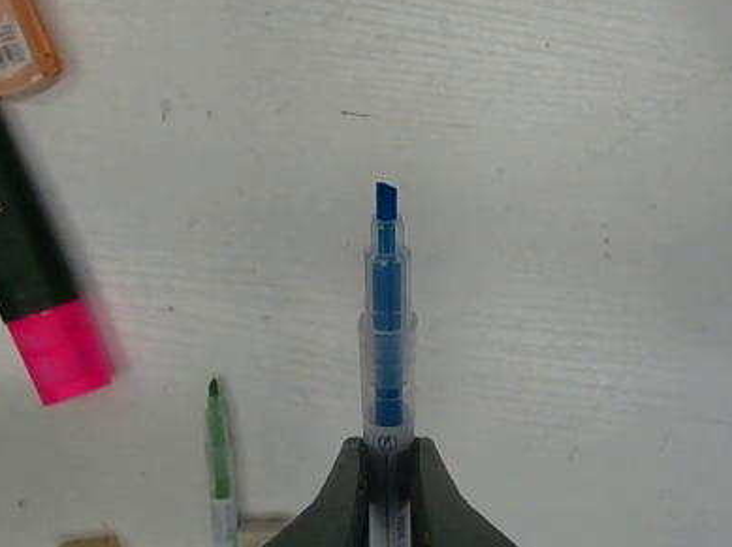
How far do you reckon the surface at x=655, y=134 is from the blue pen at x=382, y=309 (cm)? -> 16.2 cm
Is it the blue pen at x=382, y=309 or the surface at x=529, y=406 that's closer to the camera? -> the blue pen at x=382, y=309
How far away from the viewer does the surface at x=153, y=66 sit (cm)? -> 25.3 cm
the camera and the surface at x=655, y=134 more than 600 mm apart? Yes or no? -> no
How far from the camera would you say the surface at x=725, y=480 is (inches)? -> 10.6 in
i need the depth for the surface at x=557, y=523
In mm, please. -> 276 mm
